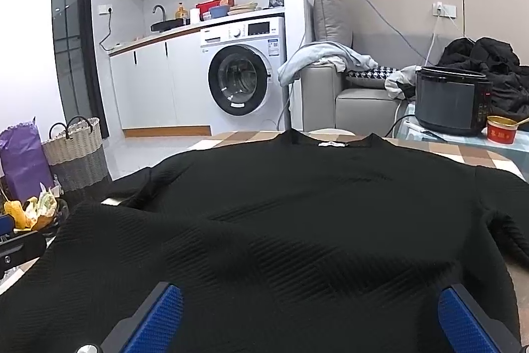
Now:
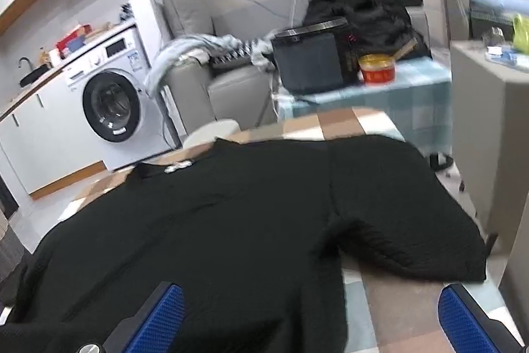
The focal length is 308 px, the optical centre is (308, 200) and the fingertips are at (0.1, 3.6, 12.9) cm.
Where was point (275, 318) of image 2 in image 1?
[446, 261]
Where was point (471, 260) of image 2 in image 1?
out of view
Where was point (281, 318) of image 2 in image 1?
[452, 262]
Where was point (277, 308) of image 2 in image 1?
[446, 256]
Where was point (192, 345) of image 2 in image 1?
[359, 267]
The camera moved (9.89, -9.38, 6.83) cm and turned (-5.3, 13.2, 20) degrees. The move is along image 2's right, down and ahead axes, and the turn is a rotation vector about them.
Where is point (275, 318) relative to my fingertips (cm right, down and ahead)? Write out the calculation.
Match in image 1: (446, 261)
Lens distortion: significant, but it mostly cancels in the depth
Without the rotation = (446, 261) rotated by (5.3, -13.2, -20) degrees = (375, 194)
Disparity in y = 194 - 318 = -124 px
Pixels from centre = 194 - 200 = -6 px
Depth = (focal length · move down - pixels from centre · move ahead) / disparity = (308 · (-9.38) - (-6) · 6.83) / (-124) = (-2889.04 - (-40.98)) / (-124) = -2848.06 / (-124) = 23.0 cm
Right of the camera ≈ -2.6 cm
Down from the camera ≈ 9.4 cm
From the fingertips = (right, down, depth) - fingertips = (-2.6, 9.4, 23.0) - (0.1, 3.6, 12.9) = (-2.7, 5.8, 10.1) cm
Is that point where the fingertips would close? no
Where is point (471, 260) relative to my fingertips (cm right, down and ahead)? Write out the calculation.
Match in image 1: out of view, so can't triangulate
Estimated depth ≈ 24.2 cm
Right of the camera ≈ 14.5 cm
Down from the camera ≈ 5.3 cm
From the fingertips = (right, down, depth) - fingertips = (14.5, 5.3, 24.2) - (0.1, 3.6, 12.9) = (14.4, 1.7, 11.3) cm
Is that point where the fingertips would close? no
